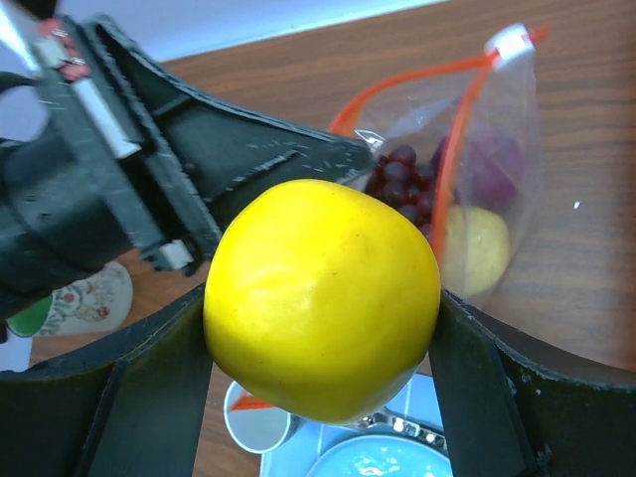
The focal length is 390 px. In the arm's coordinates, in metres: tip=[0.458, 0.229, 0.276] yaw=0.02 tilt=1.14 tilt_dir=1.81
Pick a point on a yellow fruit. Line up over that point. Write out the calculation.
Yellow fruit: pixel (321, 308)
Spot straight below the gripper: (322, 291)
Error right in the image ≈ 0.021 m
Error up in the image ≈ -0.008 m
Image right, in the arm's axes = (cos(yaw), sin(yaw)) = (cos(0.02), sin(0.02)) = (1.000, 0.020)
Image up, in the arm's axes = (-sin(yaw), cos(yaw)) = (-0.020, 1.000)
Move = error right * image right + error up * image up = 0.021 * (1.000, 0.020) + (-0.008) * (-0.020, 1.000) = (0.021, -0.008) m
New position = tip + move = (0.458, 0.229) + (0.021, -0.008) = (0.479, 0.221) m
Length of the move = sqrt(0.021^2 + (-0.008)^2) = 0.022 m
Lined up before the move (within 0.02 m)? 0.022 >= 0.02, so no
